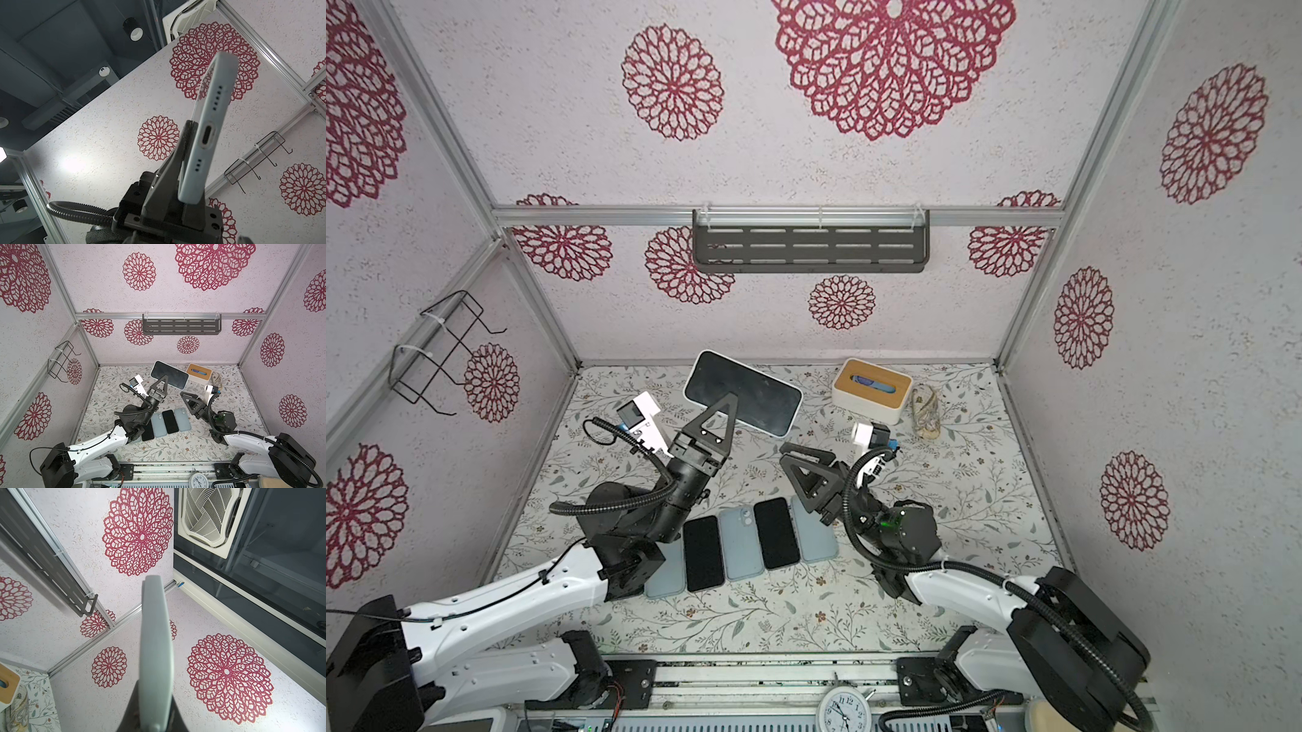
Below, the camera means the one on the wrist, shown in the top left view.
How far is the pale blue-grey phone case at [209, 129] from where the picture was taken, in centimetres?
8.7 centimetres
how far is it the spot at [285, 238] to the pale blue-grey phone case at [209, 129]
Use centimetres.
74.4 centimetres
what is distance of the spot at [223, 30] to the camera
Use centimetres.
88.6 centimetres
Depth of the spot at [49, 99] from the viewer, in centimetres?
287.2 centimetres
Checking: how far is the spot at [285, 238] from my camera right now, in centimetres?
59.5 centimetres
